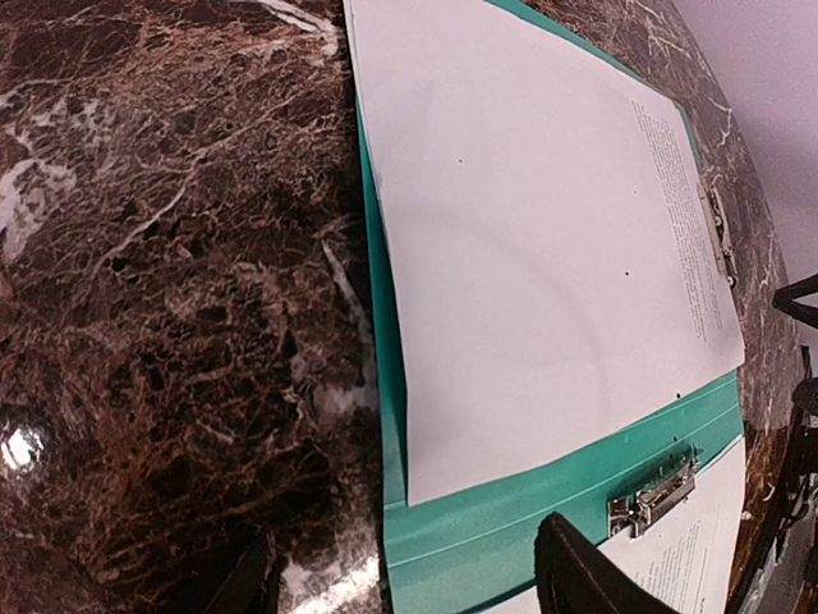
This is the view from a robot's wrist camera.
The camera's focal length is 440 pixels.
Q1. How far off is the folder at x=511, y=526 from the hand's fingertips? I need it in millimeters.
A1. 68

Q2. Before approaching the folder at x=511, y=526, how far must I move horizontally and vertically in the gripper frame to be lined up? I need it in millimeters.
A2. right: 39; down: 43

